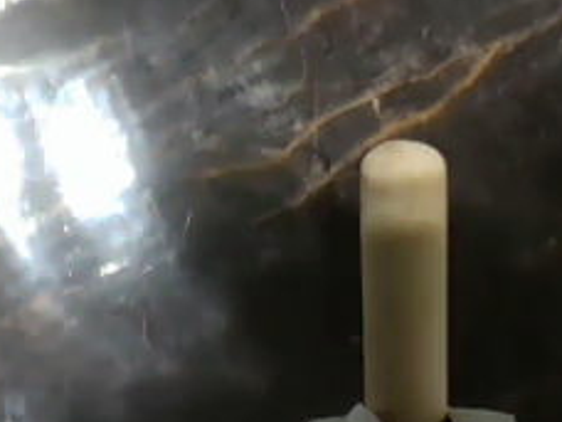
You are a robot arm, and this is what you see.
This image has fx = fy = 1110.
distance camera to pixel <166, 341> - 37.3 centimeters
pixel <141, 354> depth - 37.2 centimeters
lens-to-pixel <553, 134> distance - 39.2 centimeters
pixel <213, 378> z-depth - 37.6 centimeters
